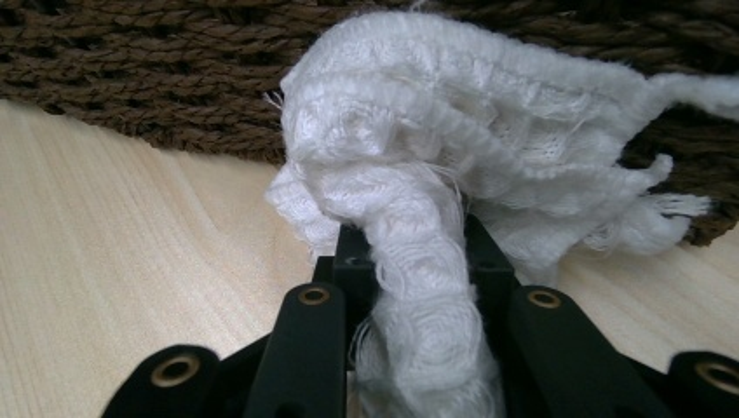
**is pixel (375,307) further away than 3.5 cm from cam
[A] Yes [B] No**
A

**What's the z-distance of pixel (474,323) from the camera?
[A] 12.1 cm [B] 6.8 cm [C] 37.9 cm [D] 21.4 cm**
B

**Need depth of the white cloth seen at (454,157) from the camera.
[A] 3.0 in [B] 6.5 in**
A

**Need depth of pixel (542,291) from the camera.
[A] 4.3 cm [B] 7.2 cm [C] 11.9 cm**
B

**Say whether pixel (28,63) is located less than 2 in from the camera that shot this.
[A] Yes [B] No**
B

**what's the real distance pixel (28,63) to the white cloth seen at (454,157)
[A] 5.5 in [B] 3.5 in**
A

